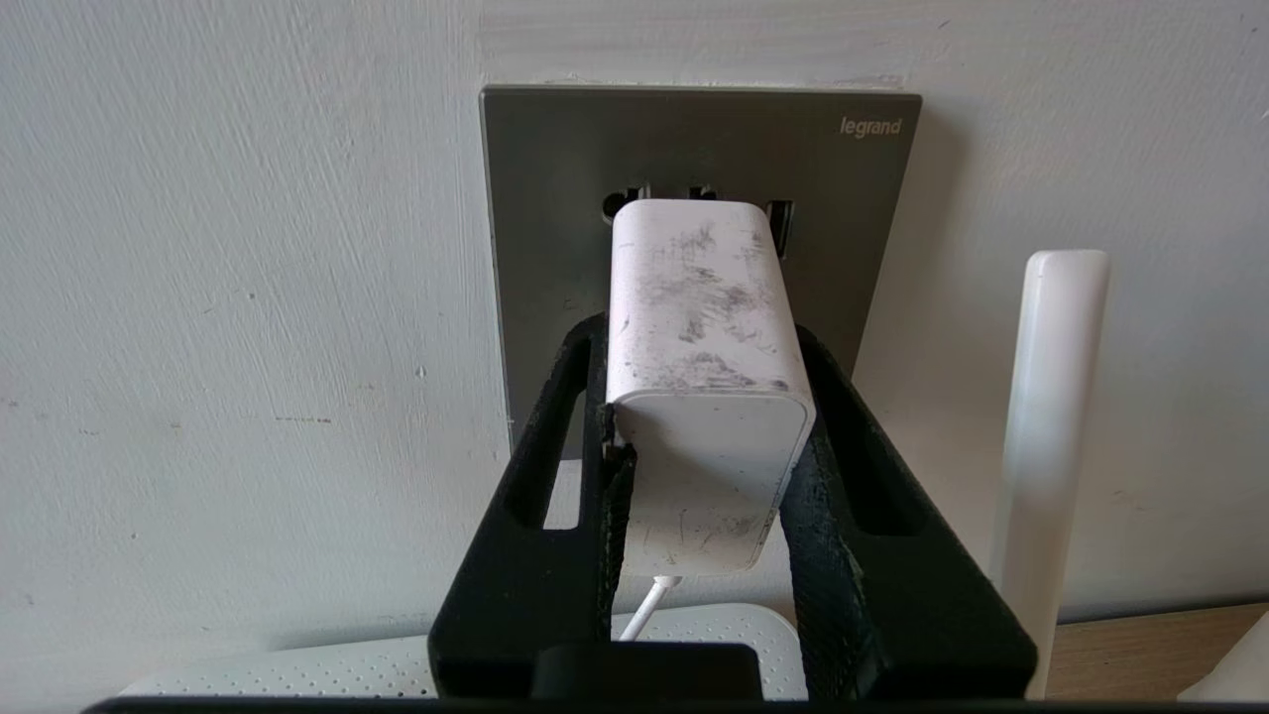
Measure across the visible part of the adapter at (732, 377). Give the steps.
Actual size ~ 3.0 cm
Endpoints: (605, 399), (804, 366)
Size in pixels = sqrt((804 - 605)**2 + (399 - 366)**2) = 202 px
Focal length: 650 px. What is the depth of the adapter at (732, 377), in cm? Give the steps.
Distance from the camera = focal length * actual size / size in pixels = 650 * 3.0 / 202 = 9.7 cm
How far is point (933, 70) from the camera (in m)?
0.137
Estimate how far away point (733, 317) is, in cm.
10.0
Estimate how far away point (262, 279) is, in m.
0.144
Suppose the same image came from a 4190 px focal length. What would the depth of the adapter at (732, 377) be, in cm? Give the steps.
Distance from the camera = focal length * actual size / size in pixels = 4190 * 3.0 / 202 = 62.2 cm
